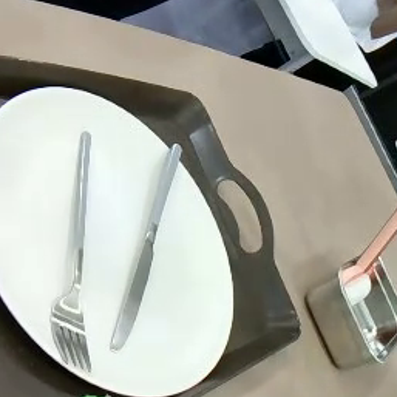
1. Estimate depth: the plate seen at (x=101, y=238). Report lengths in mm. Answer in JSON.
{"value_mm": 427}
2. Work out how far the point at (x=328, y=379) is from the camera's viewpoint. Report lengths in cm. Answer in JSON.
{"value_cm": 60.7}
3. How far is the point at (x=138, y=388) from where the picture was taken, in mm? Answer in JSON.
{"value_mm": 365}
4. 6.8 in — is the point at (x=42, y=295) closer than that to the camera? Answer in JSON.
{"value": false}
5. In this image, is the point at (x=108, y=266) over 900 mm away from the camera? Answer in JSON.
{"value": false}
